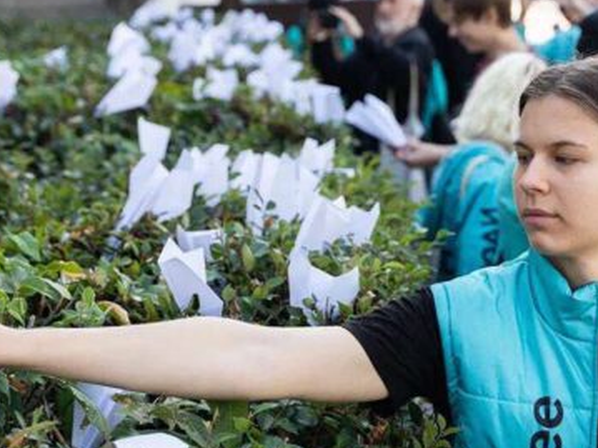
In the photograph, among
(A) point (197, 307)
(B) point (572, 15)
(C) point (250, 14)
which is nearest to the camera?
(A) point (197, 307)

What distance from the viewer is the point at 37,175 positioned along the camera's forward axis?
5.14 metres

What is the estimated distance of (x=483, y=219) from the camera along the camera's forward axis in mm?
4618

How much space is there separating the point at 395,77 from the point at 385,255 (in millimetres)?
5143

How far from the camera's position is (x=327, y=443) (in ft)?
8.32

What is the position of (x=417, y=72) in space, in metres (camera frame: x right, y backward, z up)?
(0.69, -8.64, 0.88)

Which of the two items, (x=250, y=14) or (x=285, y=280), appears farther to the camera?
(x=250, y=14)

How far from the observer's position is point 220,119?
6028 millimetres

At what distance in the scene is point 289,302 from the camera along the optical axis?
310cm

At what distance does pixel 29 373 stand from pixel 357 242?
4.28 ft

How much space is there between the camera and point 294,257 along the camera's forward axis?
2.96 metres

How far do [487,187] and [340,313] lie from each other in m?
1.74

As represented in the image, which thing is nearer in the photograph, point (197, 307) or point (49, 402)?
point (49, 402)

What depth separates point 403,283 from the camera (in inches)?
129

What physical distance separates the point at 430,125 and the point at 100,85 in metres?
2.76

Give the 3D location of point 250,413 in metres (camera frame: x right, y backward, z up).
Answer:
(-0.08, -2.43, -0.31)

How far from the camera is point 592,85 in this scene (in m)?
2.50

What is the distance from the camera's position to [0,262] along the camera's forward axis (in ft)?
9.71

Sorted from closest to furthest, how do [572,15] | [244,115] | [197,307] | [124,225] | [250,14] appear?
[197,307], [124,225], [244,115], [572,15], [250,14]

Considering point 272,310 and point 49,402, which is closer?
point 49,402

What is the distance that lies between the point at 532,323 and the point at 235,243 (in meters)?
1.06

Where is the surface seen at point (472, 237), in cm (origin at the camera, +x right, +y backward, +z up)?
(54, -464, -4)

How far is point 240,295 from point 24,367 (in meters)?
1.02
